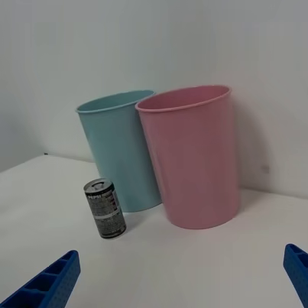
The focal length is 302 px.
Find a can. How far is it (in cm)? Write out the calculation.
Pixel: (104, 209)
Opposite edges: (96, 180), (115, 237)
Size in pixels = sqrt((115 - 96)^2 + (237 - 180)^2) = 60 px
True size: about 11.1 cm
Distance = focal length * true size / size in pixels = 302 * 11.1 / 60 = 55.9 cm
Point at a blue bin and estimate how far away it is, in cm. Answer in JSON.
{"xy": [123, 149], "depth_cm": 56.8}
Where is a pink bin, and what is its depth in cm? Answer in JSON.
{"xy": [194, 154], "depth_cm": 47.0}
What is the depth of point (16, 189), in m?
0.857
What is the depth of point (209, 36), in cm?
53.7
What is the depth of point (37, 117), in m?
1.051
